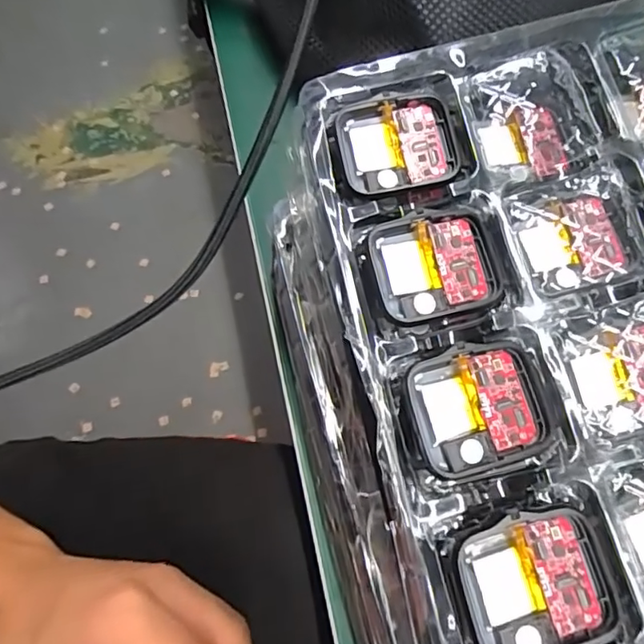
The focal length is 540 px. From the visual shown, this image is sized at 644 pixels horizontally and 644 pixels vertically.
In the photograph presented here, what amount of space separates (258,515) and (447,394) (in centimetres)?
24.2

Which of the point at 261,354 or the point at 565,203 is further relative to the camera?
the point at 261,354

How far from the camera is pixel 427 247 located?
186 millimetres

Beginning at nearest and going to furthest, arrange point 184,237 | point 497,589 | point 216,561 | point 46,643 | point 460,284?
point 497,589, point 460,284, point 46,643, point 216,561, point 184,237

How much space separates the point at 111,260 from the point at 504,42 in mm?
1019

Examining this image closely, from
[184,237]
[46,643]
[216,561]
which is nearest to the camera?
[46,643]

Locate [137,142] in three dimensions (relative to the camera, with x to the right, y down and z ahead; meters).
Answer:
(-0.381, -0.382, 1.152)

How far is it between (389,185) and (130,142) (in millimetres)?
1101

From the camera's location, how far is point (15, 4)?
4.833ft

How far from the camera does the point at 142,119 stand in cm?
116.8

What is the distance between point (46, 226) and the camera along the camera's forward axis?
3.634 ft

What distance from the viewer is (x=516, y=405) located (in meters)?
0.17

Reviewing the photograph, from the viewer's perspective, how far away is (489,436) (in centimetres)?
16.9

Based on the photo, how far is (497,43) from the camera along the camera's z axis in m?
0.19

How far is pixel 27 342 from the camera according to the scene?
1068 millimetres

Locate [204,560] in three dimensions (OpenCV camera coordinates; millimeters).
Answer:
(-71, 148, 362)

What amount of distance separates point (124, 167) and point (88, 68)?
369 millimetres

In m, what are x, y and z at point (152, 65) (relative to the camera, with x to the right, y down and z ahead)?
(-0.385, -0.600, 1.249)

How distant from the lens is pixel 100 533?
1.192ft

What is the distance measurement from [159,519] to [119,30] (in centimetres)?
123.0

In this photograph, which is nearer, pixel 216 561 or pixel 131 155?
pixel 216 561

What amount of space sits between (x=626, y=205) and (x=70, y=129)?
1.21 metres

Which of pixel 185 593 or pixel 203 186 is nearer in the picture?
pixel 185 593
